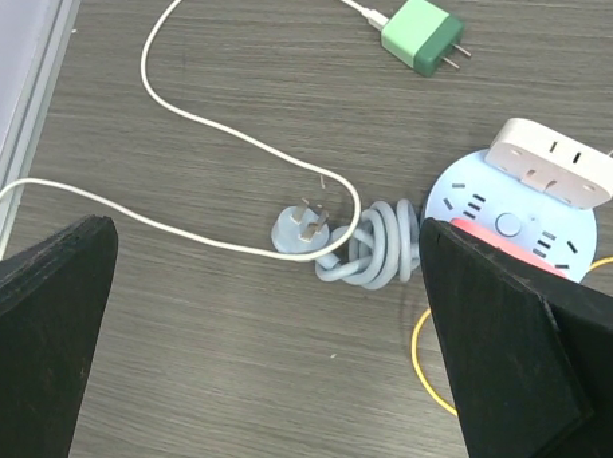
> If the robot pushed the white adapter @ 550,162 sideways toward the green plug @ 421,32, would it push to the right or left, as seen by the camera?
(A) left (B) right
A
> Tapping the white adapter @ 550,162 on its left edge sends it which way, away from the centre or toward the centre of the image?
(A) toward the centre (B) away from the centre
B
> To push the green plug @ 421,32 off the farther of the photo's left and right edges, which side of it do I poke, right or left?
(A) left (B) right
B
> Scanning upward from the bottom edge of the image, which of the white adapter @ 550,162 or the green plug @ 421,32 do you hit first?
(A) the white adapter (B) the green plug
A
